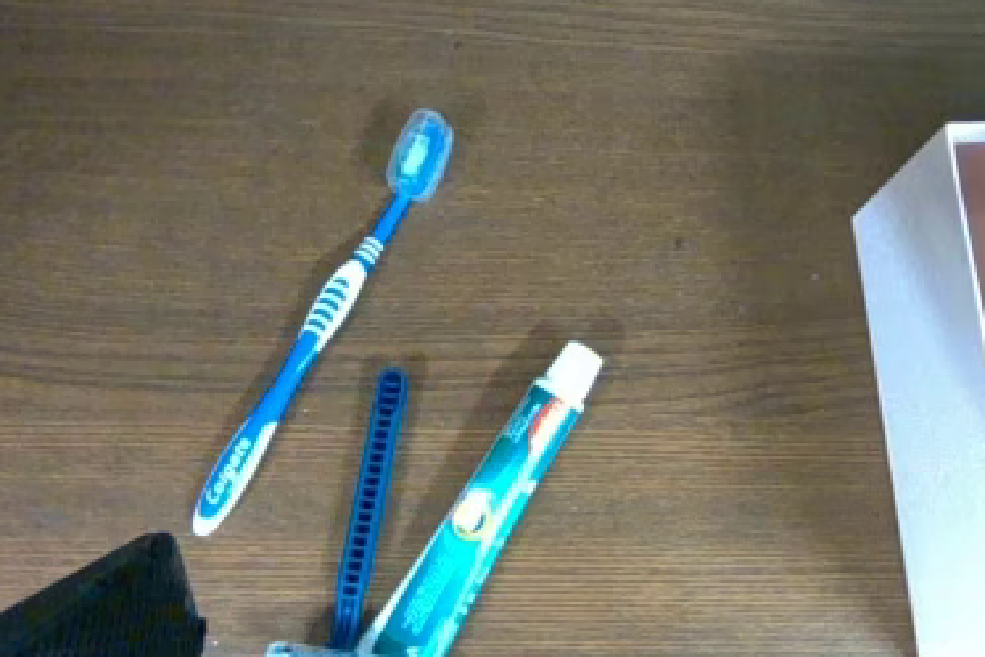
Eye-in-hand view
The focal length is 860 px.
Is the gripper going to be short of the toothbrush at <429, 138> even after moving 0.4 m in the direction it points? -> Nope
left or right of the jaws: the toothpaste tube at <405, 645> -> Left
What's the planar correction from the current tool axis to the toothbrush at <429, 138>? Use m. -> 0.076 m left; 0.034 m down
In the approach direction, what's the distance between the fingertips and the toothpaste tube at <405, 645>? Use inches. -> 5.7 in
